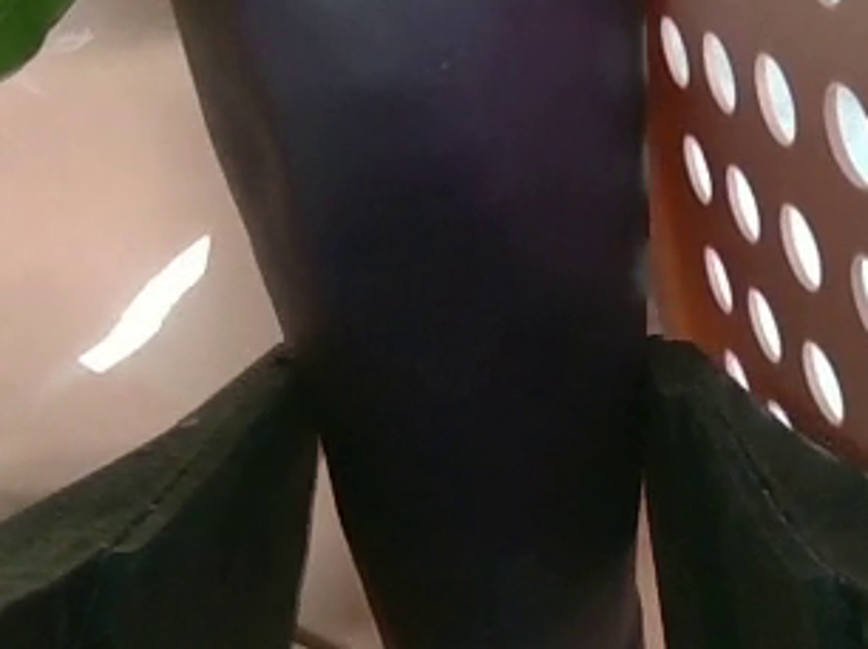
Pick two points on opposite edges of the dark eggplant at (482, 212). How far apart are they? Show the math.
True span ≈ 4.2 cm
Edge pixels: (246, 220), (645, 208)
Apparent span = √((645 − 246)² + (220 − 208)²) = 399 px
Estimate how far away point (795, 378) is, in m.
0.113
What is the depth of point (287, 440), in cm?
12.3
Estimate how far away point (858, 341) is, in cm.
9.3
